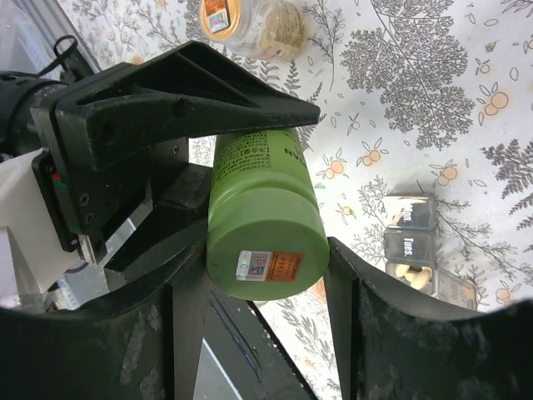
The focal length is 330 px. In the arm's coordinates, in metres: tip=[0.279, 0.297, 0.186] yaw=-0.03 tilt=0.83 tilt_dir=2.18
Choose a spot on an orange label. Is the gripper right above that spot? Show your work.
Orange label: pixel (284, 267)
Where the gripper would land: (265, 246)
Error right in the image ≈ 0.017 m
Error up in the image ≈ 0.000 m
Image right, in the arm's axes = (cos(yaw), sin(yaw)) = (cos(-0.03), sin(-0.03)) = (1.000, -0.030)
Image up, in the arm's axes = (-sin(yaw), cos(yaw)) = (0.030, 1.000)
Move = error right × image right + error up × image up = 0.017 × (1.000, -0.030) + 0.000 × (0.030, 1.000) = (0.017, -0.001) m
Target = tip + move = (0.279, 0.297) + (0.017, -0.001) = (0.296, 0.296) m
Length of the move = √(0.017² + (-0.001)²) = 0.017 m
Lined up (within 0.02 m)? 0.017 < 0.02, so yes
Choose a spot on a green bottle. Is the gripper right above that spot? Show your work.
Green bottle: pixel (267, 241)
Where the gripper would land: (265, 246)
Error right in the image ≈ 0.015 m
Error up in the image ≈ 0.011 m
Image right, in the arm's axes = (cos(yaw), sin(yaw)) = (cos(-0.03), sin(-0.03)) = (1.000, -0.030)
Image up, in the arm's axes = (-sin(yaw), cos(yaw)) = (0.030, 1.000)
Move = error right × image right + error up × image up = 0.015 × (1.000, -0.030) + 0.011 × (0.030, 1.000) = (0.015, 0.011) m
Target = tip + move = (0.279, 0.297) + (0.015, 0.011) = (0.294, 0.308) m
Length of the move = √(0.015² + 0.011²) = 0.019 m
Lined up (within 0.02 m)? 0.019 < 0.02, so yes
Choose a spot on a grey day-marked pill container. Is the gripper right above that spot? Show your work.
Grey day-marked pill container: pixel (408, 212)
Where the gripper would land: (265, 246)
Error right in the image ≈ 0.032 m
Error up in the image ≈ -0.014 m, ignoring height (the point only appears above the landing spot because of the viewpoint)
Image right, in the arm's axes = (cos(yaw), sin(yaw)) = (cos(-0.03), sin(-0.03)) = (1.000, -0.030)
Image up, in the arm's axes = (-sin(yaw), cos(yaw)) = (0.030, 1.000)
Move = error right × image right + error up × image up = 0.032 × (1.000, -0.030) + (-0.014) × (0.030, 1.000) = (0.032, -0.015) m
Target = tip + move = (0.279, 0.297) + (0.032, -0.015) = (0.311, 0.282) m
Length of the move = √(0.032² + (-0.015)²) = 0.035 m
Lined up (within 0.02 m)? 0.035 ≥ 0.02, so no
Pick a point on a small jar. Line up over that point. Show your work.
Small jar: pixel (260, 29)
Where the gripper would land: (265, 246)
Error right in the image ≈ -0.070 m
Error up in the image ≈ 0.122 m
Image right, in the arm's axes = (cos(yaw), sin(yaw)) = (cos(-0.03), sin(-0.03)) = (1.000, -0.030)
Image up, in the arm's axes = (-sin(yaw), cos(yaw)) = (0.030, 1.000)
Move = error right × image right + error up × image up = -0.070 × (1.000, -0.030) + 0.122 × (0.030, 1.000) = (-0.066, 0.124) m
Target = tip + move = (0.279, 0.297) + (-0.066, 0.124) = (0.213, 0.421) m
Length of the move = √((-0.066)² + 0.124²) = 0.140 m
Lined up to begin with (within 0.02 m)? 0.140 ≥ 0.02, so no
